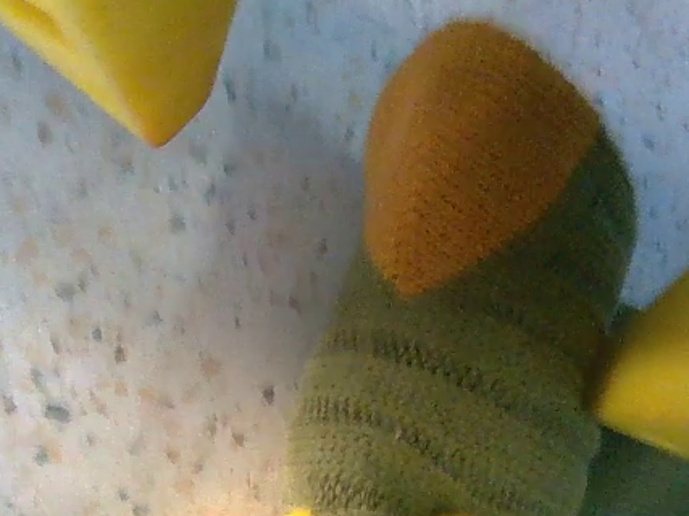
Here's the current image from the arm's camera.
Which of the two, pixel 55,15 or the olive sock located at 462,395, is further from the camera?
The olive sock located at 462,395.
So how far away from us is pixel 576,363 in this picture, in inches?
4.0 in.
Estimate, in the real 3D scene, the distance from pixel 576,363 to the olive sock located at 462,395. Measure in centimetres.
2.3 cm.
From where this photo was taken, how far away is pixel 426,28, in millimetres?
150 mm.
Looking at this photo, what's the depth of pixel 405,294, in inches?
3.9 in.
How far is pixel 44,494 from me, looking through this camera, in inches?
3.9 in.
